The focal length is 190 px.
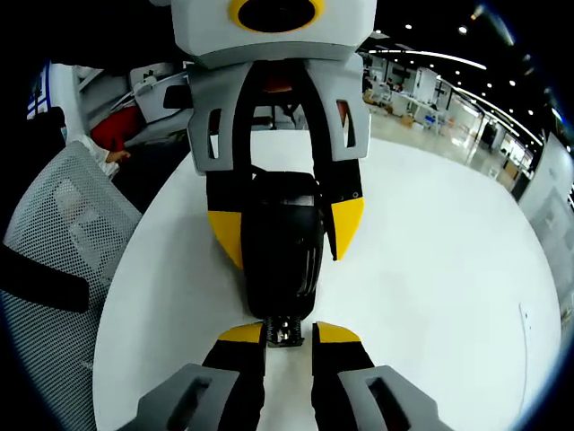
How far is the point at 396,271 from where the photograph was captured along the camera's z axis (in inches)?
6.46

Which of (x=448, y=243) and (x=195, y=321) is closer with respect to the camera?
(x=195, y=321)

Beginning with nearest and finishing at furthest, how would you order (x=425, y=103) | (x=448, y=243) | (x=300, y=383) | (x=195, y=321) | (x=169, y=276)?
(x=300, y=383)
(x=195, y=321)
(x=169, y=276)
(x=448, y=243)
(x=425, y=103)

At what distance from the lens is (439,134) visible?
2959 mm

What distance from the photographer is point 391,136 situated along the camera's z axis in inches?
92.41

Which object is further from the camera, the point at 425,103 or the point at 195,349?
the point at 425,103

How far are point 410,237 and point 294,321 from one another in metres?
0.165

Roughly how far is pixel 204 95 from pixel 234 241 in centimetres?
9.0

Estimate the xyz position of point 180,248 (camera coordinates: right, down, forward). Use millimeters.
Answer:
(-115, 21, 179)

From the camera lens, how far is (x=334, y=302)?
147mm

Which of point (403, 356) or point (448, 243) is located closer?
point (403, 356)

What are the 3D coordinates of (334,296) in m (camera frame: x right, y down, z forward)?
(0.038, 0.057, 0.151)

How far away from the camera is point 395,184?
0.846 feet

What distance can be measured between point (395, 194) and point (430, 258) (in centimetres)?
10.7

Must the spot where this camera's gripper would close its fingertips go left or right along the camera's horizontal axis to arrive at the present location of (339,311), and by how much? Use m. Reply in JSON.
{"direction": "right", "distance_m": 0.037}

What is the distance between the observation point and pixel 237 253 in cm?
12.2

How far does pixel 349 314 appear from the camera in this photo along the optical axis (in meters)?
0.140

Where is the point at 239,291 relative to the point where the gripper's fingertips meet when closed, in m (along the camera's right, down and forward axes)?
(-0.046, -0.008, 0.028)

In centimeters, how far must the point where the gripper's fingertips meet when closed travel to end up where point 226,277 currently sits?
7.2

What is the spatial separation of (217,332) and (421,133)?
4305 mm

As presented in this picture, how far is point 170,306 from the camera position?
0.137 meters

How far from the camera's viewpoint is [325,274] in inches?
6.51

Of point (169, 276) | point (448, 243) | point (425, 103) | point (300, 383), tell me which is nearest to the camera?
point (300, 383)

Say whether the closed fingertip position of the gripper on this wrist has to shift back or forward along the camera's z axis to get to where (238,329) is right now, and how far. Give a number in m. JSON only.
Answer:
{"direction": "back", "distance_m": 0.036}

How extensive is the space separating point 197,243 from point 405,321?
21.7cm

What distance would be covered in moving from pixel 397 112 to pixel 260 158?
4.437 metres

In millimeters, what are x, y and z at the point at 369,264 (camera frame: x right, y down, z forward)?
(78, 34, 170)
